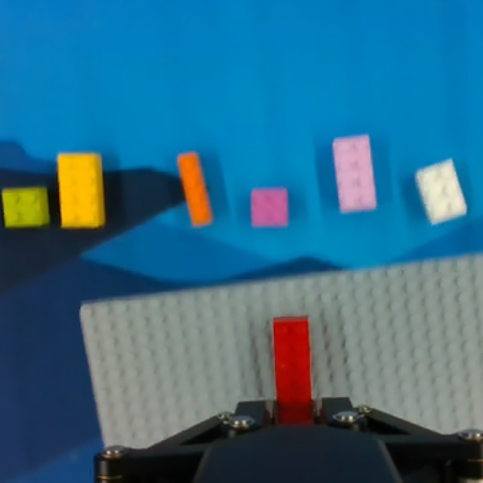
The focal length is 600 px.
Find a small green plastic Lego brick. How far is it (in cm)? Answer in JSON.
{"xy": [24, 213], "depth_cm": 27.2}
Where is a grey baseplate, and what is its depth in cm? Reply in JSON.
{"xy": [470, 341], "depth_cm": 29.0}
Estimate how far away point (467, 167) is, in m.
0.280
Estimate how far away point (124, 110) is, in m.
0.276
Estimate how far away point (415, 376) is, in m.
0.292
